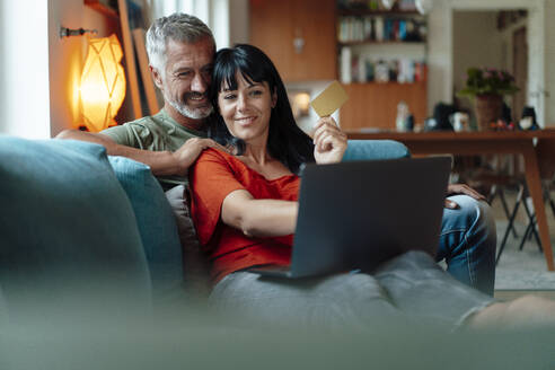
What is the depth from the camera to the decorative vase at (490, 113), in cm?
397.1
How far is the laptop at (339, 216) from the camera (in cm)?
121.1
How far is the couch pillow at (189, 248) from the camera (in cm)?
160.3
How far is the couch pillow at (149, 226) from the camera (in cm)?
144.7
